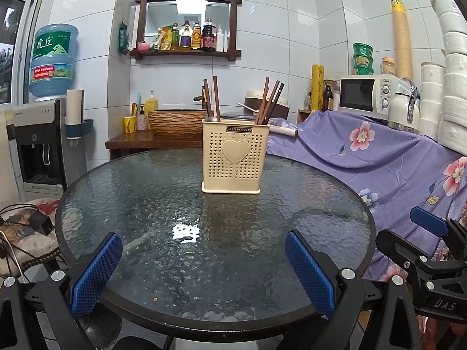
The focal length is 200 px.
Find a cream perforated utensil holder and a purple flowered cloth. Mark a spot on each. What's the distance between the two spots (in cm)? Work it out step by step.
Cream perforated utensil holder: at (234, 146), depth ~ 41.0 cm
Purple flowered cloth: at (357, 152), depth ~ 74.8 cm
Offset in the image plane ~ 65.6 cm
Depth offset = 74.8 - 41.0 = 33.8 cm
Distance = sqrt(offset in the image plane**2 + depth offset**2) = sqrt(65.6**2 + 33.8**2) = 73.8 cm
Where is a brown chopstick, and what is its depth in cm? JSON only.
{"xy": [216, 94], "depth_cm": 38.6}
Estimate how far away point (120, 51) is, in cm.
98.4
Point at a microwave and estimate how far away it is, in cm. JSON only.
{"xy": [365, 95], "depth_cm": 79.3}
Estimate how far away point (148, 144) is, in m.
1.001
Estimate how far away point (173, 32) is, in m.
1.118
